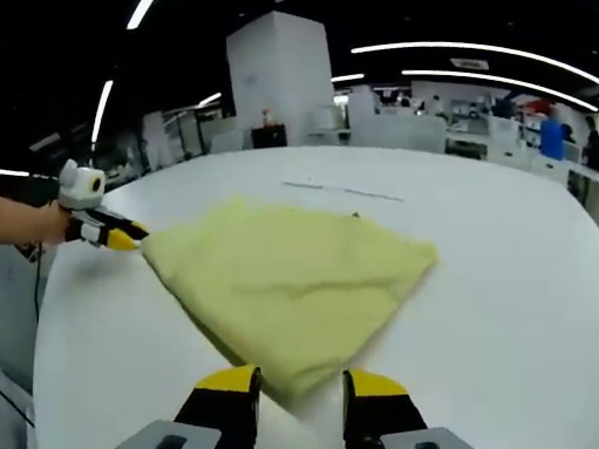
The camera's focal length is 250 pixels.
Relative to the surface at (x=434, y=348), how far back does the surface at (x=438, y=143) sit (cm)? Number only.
72.6
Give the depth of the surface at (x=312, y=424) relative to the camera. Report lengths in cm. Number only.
9.9
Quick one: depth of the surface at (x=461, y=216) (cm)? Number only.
30.6
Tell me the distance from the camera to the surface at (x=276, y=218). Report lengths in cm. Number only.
33.6
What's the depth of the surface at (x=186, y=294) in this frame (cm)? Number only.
20.8
